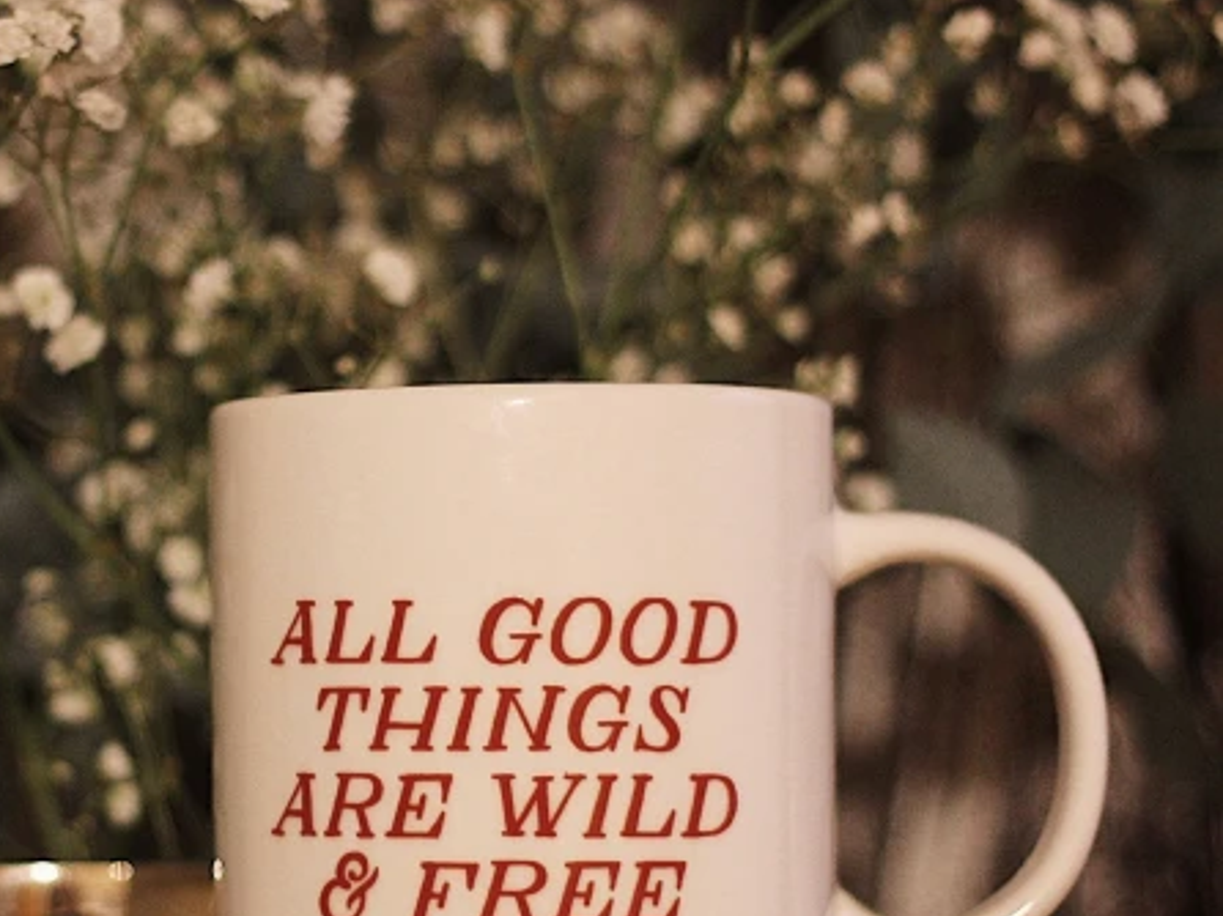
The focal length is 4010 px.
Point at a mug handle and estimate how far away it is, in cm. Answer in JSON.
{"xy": [1076, 744], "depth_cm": 54.2}
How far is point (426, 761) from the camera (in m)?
0.519
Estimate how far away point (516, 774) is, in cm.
51.6
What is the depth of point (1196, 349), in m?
0.692
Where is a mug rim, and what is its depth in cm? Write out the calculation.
Pixel: (530, 390)
Opposite edges: (212, 412), (826, 401)
Apparent span = √((826 − 212)² + (412 − 401)²) = 614 px
Real span ≈ 8.1 cm
Depth = focal length × real span ÷ apparent span = 4010 × 8.1 ÷ 614 = 52.9 cm
